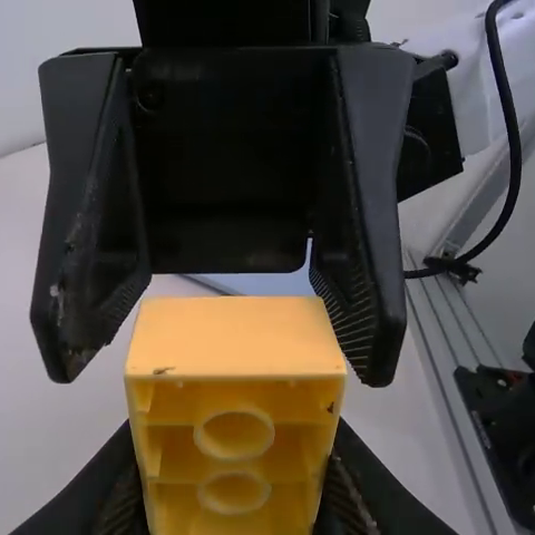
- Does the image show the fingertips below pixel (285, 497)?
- no
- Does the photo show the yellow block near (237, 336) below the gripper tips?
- no
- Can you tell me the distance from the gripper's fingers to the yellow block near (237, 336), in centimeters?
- ~3.3 cm
